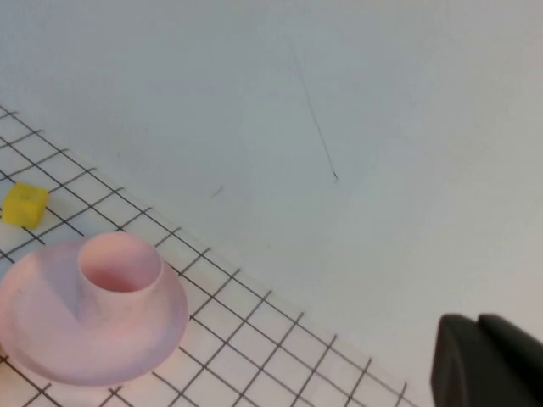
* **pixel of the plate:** (x=51, y=340)
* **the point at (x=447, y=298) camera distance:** 53 centimeters
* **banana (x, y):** not in this picture
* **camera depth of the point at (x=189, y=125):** 58 centimeters
